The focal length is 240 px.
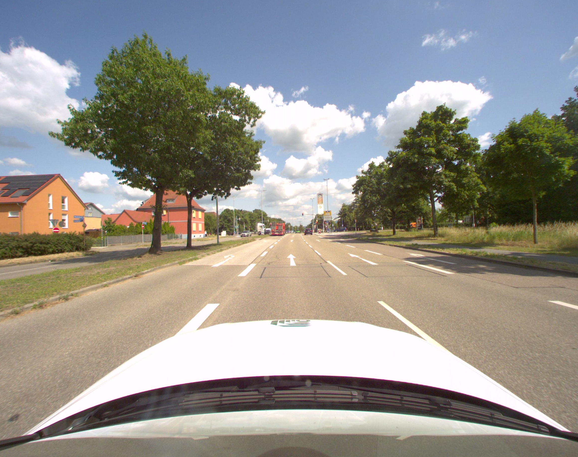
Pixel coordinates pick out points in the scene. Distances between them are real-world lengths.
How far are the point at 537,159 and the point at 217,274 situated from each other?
1792 centimetres

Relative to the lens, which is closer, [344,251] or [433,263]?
[433,263]

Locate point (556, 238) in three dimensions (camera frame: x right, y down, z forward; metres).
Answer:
(17.36, 0.63, 15.91)

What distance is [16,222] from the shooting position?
33295 mm

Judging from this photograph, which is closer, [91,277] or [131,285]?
[131,285]

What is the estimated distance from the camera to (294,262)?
447 inches

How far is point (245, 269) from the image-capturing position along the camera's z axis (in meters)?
9.40

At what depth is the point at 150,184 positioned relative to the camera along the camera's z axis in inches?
544

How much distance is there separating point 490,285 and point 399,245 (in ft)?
45.6

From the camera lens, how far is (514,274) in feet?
26.1

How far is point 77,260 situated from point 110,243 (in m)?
16.0

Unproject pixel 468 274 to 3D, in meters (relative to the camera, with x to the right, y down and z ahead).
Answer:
(5.86, 1.49, 7.98)

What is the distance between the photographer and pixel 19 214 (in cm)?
3331

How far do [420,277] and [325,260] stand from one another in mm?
4825

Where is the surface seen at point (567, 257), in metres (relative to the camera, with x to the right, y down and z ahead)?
(12.03, 1.23, 10.60)

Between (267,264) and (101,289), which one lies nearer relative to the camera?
(101,289)

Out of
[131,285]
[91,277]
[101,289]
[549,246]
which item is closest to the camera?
[101,289]

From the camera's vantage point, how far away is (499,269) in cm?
891

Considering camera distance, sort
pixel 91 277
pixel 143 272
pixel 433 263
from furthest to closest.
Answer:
1. pixel 433 263
2. pixel 143 272
3. pixel 91 277

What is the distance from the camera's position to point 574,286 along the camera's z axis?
637 cm

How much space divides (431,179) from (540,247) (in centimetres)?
1142

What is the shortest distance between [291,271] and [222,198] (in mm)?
15866

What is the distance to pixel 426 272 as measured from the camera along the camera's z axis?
27.8ft
